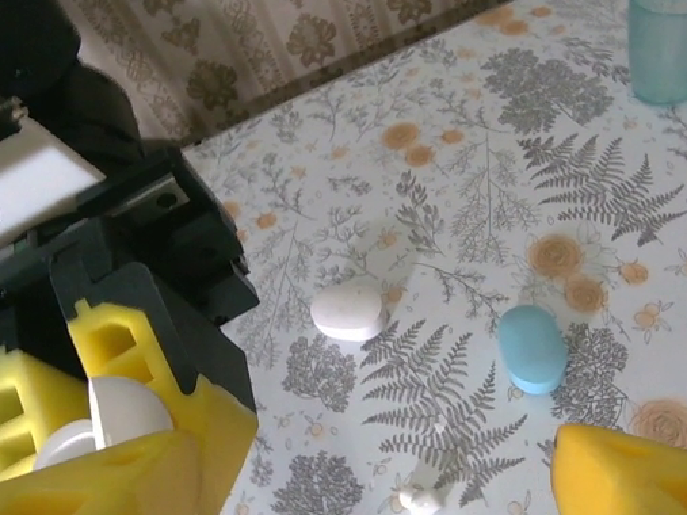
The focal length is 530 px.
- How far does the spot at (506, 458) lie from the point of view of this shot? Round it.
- 33 cm
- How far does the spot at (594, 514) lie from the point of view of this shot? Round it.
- 8 cm
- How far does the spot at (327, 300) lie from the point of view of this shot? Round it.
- 42 cm
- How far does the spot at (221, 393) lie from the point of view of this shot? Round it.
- 14 cm
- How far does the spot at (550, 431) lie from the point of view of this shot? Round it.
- 33 cm
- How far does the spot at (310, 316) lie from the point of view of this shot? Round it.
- 45 cm
